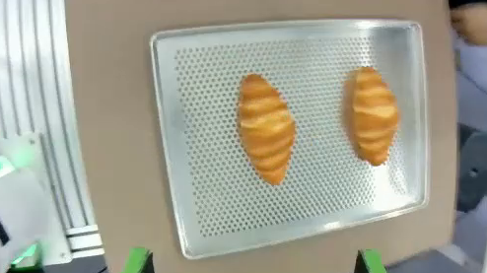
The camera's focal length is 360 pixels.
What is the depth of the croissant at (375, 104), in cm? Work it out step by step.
True span ~ 13.4 cm
Edge pixels: (375, 71), (375, 165)
Apparent span = 165 - 71 = 94 px
Depth = focal length * true span / apparent span = 360 * 13.4 / 94 = 51.3 cm
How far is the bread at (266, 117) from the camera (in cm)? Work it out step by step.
True span ~ 12.9 cm
Edge pixels: (266, 81), (266, 180)
Apparent span = 180 - 81 = 99 px
Depth = focal length * true span / apparent span = 360 * 12.9 / 99 = 46.9 cm
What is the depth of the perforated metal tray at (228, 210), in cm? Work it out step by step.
True span ~ 31.0 cm
Edge pixels: (284, 22), (307, 235)
Apparent span = sqrt((307 - 284)**2 + (235 - 22)**2) = 214 px
Depth = focal length * true span / apparent span = 360 * 31.0 / 214 = 52.1 cm
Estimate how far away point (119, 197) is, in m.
0.455
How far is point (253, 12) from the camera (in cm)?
45.4
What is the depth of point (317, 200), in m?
0.520
